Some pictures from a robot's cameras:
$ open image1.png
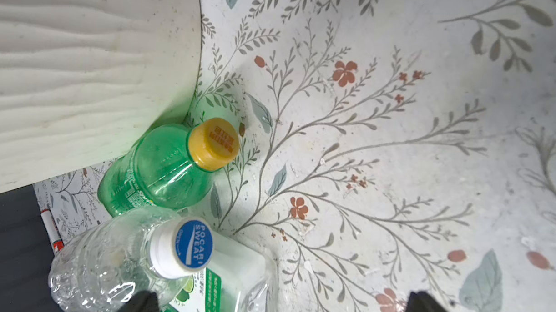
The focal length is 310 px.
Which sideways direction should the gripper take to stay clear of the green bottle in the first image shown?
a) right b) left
a)
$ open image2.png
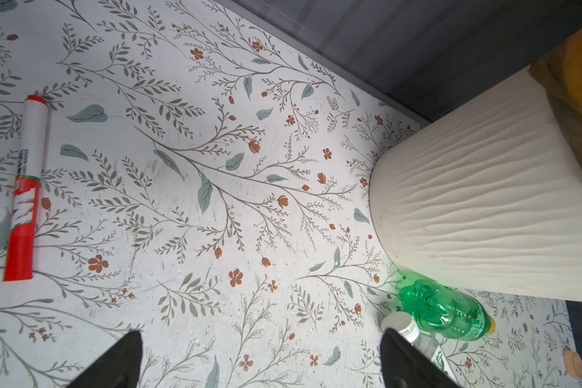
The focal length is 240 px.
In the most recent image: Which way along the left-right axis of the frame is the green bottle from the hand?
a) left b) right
b)
